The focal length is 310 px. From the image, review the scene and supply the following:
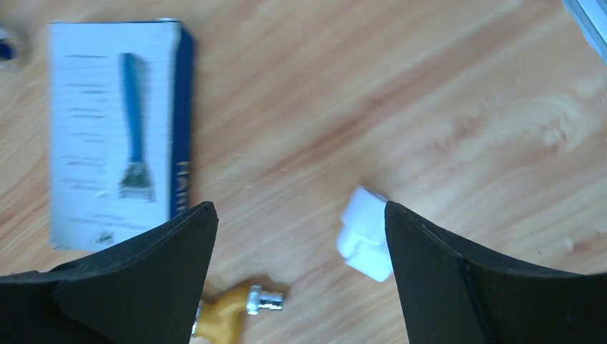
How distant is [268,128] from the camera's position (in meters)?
0.259

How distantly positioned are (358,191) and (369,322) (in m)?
0.117

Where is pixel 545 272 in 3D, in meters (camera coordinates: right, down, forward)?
(0.051, 0.021, 0.064)

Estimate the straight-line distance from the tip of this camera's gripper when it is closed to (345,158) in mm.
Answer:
113

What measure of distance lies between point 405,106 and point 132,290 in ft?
0.722

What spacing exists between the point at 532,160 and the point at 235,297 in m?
0.255

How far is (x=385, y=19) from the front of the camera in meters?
0.238

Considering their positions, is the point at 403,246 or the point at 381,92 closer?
the point at 403,246

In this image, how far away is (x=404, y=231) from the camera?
117 mm

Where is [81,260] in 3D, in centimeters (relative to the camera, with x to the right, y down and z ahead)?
(-5.7, 2.4, 8.0)

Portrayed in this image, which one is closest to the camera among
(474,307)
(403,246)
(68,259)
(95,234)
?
(474,307)

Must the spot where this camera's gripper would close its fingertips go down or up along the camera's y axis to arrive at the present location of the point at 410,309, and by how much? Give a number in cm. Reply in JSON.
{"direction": "down", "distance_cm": 3.3}

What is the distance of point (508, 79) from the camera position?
0.226 metres

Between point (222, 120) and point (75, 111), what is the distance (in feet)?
0.392

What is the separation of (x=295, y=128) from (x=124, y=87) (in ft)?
0.457

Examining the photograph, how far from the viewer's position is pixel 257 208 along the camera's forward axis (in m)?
0.265

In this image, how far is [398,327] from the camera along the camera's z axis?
252 mm

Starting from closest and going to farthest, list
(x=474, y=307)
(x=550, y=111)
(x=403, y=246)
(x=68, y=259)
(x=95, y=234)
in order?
(x=474, y=307)
(x=403, y=246)
(x=550, y=111)
(x=95, y=234)
(x=68, y=259)

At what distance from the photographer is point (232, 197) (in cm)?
26.8

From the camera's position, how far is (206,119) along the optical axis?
267 mm

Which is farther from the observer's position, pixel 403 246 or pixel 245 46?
pixel 245 46

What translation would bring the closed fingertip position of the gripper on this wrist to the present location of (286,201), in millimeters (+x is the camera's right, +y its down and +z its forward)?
(-6, 9, 111)

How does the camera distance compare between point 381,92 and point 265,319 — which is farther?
point 265,319

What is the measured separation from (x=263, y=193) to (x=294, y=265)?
6.8cm

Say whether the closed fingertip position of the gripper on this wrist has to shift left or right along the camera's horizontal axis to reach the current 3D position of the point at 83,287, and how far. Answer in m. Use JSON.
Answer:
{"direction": "left", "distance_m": 0.037}

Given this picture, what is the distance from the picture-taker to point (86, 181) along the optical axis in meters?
0.255

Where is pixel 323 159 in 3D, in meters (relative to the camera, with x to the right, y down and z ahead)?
(0.019, -0.009, 0.253)
